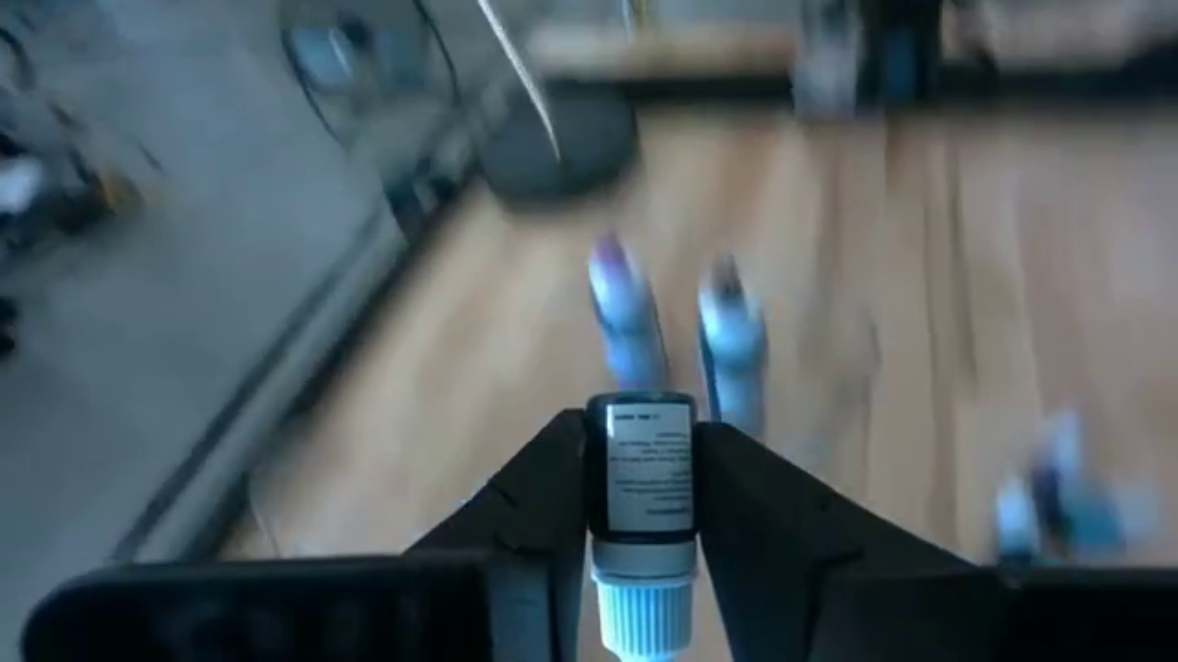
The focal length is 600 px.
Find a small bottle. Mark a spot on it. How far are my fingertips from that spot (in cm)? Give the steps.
Where the fingertips would meet: at (649, 441), depth ~ 11.0 cm
Small bottle: at (623, 296), depth ~ 31.3 cm
Forward = object depth - fingertip depth = 31.3 - 11.0 = 20.3 cm
Right of the fingertips ~ 0.5 cm
Down from the fingertips ~ -4.0 cm
Straight-line distance = sqrt(forward**2 + right**2 + down**2) = sqrt(20.3**2 + 0.5**2 + (-4.0)**2) = 20.7 cm
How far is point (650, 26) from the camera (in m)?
0.67
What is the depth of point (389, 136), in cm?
237.5
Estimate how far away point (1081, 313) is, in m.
0.35
